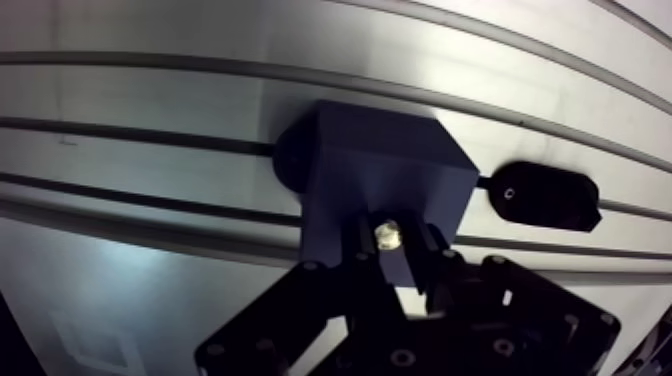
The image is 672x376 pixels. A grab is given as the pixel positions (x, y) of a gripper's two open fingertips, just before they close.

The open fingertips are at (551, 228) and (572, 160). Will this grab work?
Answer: Yes

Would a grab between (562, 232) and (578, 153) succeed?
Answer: Yes

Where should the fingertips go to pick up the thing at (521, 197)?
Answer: [[542, 232], [568, 155]]

